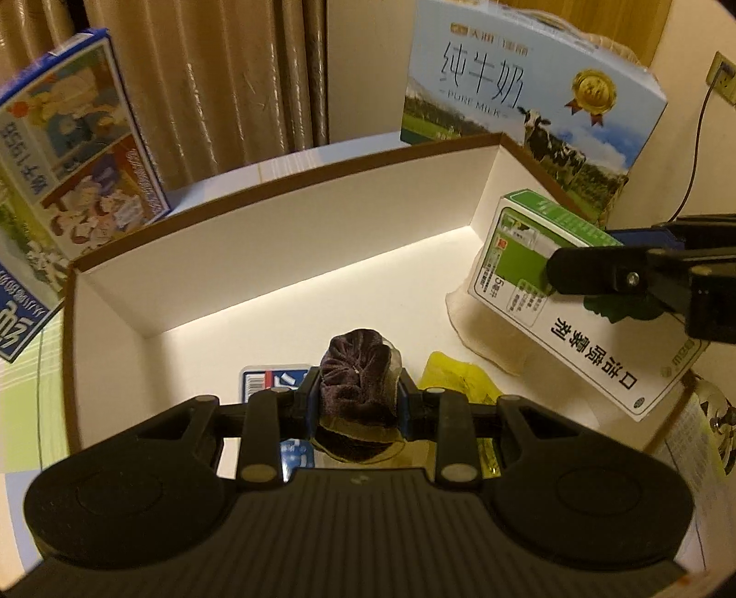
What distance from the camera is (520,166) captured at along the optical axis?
0.244 meters

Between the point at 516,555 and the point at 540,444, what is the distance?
3.2 cm

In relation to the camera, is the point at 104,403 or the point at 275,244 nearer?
the point at 104,403

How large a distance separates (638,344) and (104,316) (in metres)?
0.317

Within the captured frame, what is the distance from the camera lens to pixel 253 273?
0.260m

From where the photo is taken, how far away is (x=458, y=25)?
0.856 ft

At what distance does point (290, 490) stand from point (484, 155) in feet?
0.911

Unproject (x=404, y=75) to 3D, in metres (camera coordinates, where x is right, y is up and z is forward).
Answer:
(0.095, 0.467, 0.631)

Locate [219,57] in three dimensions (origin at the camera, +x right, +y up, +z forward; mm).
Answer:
(-495, 828, 926)

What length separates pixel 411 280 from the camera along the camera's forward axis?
30.6cm

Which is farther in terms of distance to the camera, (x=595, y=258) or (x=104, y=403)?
(x=104, y=403)

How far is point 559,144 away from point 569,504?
1.202 feet

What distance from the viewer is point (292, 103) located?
1.093m

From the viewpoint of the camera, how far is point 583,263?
11.3cm

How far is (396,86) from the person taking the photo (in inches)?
27.08

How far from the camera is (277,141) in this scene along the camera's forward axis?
123.6cm

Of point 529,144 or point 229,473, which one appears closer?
point 229,473

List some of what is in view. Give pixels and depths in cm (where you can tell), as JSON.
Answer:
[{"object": "open white cardboard box", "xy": [258, 258], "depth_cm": 24.7}, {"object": "blue-and-white packet", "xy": [265, 380]}, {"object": "crumpled yellow wrapper", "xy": [453, 375], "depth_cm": 25.4}, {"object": "cream cloth", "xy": [479, 318], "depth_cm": 26.9}, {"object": "dark purple velvet scrunchie", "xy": [357, 377], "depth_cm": 13.8}]
